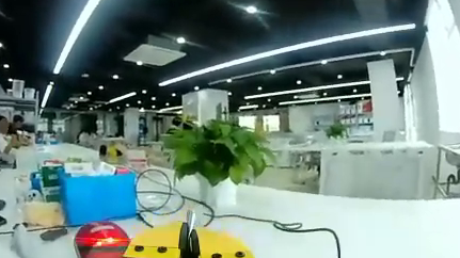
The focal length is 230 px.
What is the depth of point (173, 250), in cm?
8.5
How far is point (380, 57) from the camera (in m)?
3.70
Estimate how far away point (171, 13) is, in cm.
314.5
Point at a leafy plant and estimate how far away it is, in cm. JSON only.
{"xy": [221, 149], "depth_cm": 70.2}
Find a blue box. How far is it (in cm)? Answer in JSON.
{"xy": [91, 197], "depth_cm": 55.3}
